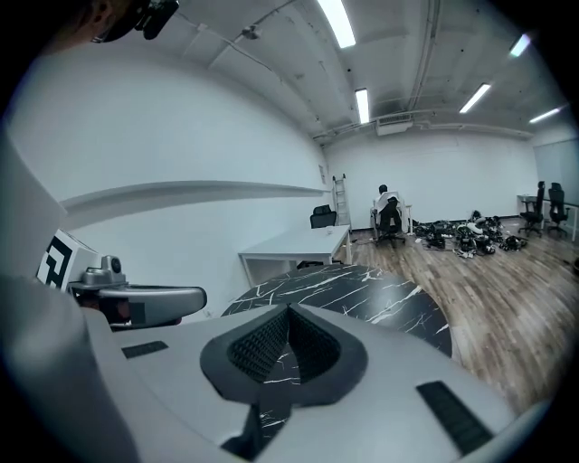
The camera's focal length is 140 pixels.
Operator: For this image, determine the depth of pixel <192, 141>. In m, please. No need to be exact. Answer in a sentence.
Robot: Pixel <192, 141> sits 0.88 m from the camera.
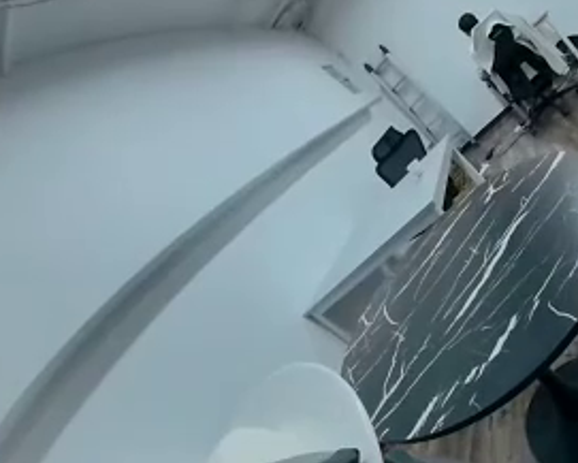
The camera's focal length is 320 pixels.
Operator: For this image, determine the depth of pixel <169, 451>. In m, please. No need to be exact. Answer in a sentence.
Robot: Pixel <169, 451> sits 1.07 m from the camera.
